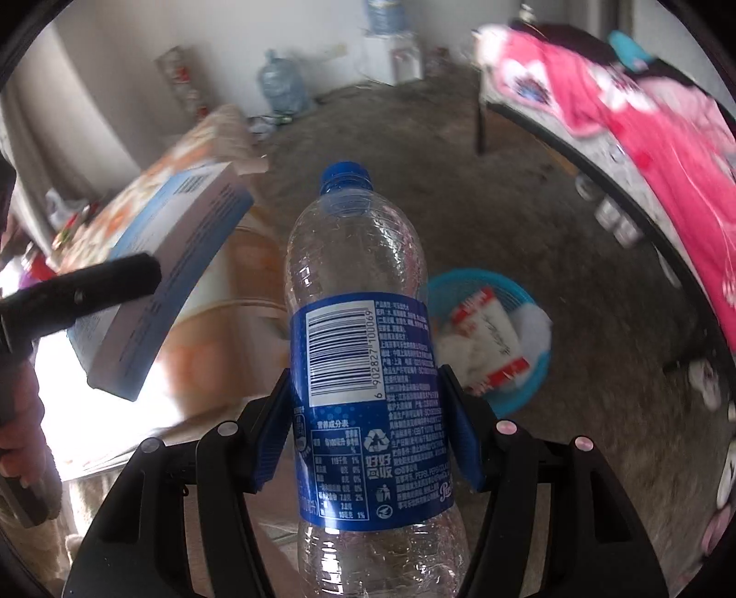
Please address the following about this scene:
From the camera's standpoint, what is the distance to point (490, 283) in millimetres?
474

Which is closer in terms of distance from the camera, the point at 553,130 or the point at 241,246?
the point at 241,246

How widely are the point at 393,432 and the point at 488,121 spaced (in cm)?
148.8

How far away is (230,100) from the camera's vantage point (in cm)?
129.2

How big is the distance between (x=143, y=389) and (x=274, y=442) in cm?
19.4

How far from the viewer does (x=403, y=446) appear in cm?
8.0

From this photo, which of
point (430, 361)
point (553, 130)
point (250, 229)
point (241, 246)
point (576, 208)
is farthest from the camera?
point (576, 208)

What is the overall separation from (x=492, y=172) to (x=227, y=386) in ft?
3.506

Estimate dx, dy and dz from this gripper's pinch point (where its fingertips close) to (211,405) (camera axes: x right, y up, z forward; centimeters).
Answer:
(-10.7, -3.3, 3.8)

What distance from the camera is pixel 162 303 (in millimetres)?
112

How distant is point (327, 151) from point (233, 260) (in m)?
1.118

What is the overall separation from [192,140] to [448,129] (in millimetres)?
1079

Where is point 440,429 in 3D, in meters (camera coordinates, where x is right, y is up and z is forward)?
(0.026, -0.044, 0.090)

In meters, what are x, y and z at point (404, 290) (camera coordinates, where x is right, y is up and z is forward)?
(0.015, 0.006, 0.109)

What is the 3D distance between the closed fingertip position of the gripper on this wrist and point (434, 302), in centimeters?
41.4

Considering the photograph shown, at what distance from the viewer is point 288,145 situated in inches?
49.66

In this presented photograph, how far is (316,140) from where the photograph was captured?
122.7cm

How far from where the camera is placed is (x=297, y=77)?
124.9 centimetres

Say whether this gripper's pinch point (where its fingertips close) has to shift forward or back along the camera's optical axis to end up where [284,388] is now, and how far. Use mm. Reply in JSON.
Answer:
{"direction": "back", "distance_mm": 28}

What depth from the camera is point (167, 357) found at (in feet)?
0.622

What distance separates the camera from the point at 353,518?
7.0 centimetres

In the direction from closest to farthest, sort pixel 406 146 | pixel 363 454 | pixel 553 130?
pixel 363 454 < pixel 553 130 < pixel 406 146

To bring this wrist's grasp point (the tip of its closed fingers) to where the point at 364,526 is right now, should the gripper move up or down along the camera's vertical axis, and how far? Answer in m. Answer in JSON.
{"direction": "down", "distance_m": 0.032}

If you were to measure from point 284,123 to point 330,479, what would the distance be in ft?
6.010

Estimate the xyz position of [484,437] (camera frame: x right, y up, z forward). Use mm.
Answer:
(35, -39, 72)

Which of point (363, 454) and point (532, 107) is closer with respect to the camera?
point (363, 454)

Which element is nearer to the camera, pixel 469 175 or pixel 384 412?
pixel 384 412
